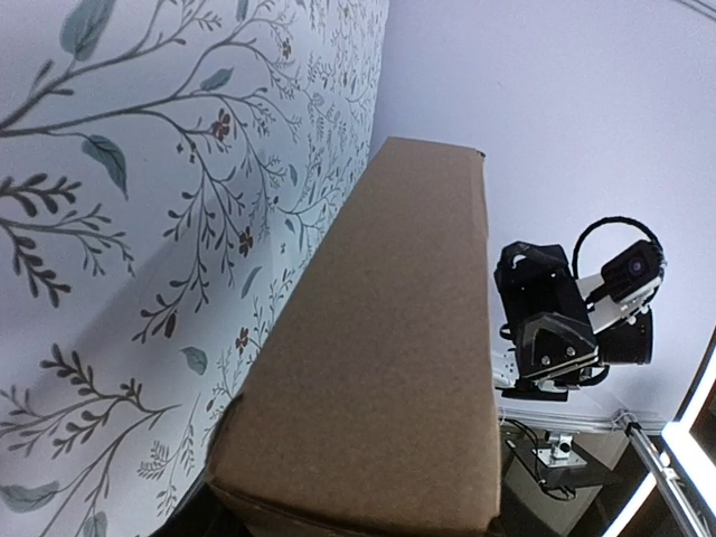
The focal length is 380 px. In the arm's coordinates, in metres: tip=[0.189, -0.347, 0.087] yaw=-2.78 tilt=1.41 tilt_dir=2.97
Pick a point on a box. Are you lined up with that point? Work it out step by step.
Box: at (359, 431)
Where the gripper would land, going straight down: (96, 380)
Error right in the image ≈ 0.002 m
Error up in the image ≈ 0.037 m (measured parallel to the ground, though from here the point appears below the landing spot)
Image right, in the arm's axes = (cos(yaw), sin(yaw)) = (cos(-2.78), sin(-2.78)) = (-0.935, -0.354)
Image up, in the arm's axes = (-sin(yaw), cos(yaw)) = (0.354, -0.935)
Move = error right · image right + error up · image up = 0.002 · (-0.935, -0.354) + 0.037 · (0.354, -0.935) = (0.011, -0.035) m
New position = tip + move = (0.189, -0.347) + (0.011, -0.035) = (0.200, -0.382) m
Distance to move = √(0.011² + (-0.035)²) = 0.037 m
Lined up (within 0.02 m)? 0.037 ≥ 0.02, so no
